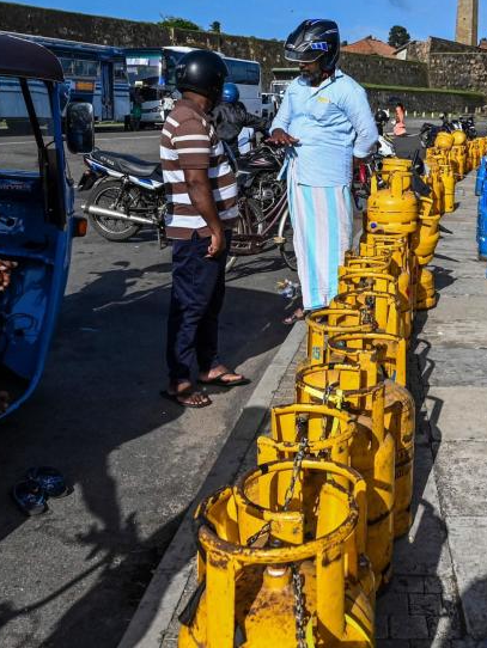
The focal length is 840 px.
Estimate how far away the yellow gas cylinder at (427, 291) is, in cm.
719.9
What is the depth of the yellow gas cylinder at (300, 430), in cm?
261.3
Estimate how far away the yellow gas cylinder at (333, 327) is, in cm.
386.1
